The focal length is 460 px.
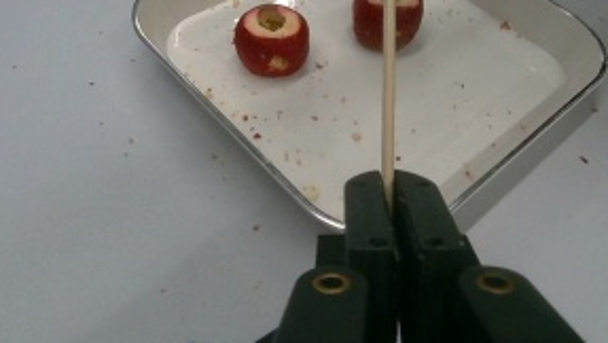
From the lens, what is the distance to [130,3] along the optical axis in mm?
216

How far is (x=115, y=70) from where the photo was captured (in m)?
0.19

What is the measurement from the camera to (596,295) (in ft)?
0.45

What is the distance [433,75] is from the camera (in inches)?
7.46

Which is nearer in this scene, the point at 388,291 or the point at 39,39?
the point at 388,291

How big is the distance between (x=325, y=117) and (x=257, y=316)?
78 mm

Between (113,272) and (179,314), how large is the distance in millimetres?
25

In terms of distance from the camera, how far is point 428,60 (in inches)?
7.68

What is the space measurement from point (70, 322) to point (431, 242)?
110 millimetres

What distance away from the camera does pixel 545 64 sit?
0.20 metres

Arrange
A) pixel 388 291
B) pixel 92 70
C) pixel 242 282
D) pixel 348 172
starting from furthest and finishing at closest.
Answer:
pixel 92 70
pixel 348 172
pixel 242 282
pixel 388 291

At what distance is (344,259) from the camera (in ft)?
0.27

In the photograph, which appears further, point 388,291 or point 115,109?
point 115,109

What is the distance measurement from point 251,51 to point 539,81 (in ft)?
0.40

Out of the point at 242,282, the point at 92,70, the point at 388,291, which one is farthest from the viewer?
the point at 92,70

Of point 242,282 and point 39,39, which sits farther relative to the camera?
point 39,39

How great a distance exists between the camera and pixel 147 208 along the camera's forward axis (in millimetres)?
154

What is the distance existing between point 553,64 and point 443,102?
0.196ft

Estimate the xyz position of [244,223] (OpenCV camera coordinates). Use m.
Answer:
(-0.019, 0.017, 0.151)

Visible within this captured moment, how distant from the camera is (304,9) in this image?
0.21 m

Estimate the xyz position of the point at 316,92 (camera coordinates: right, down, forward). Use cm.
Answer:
(0.5, -3.1, 18.2)

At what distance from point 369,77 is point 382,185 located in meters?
0.10

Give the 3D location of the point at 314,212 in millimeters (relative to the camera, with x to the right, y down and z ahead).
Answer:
(3, 12, 132)
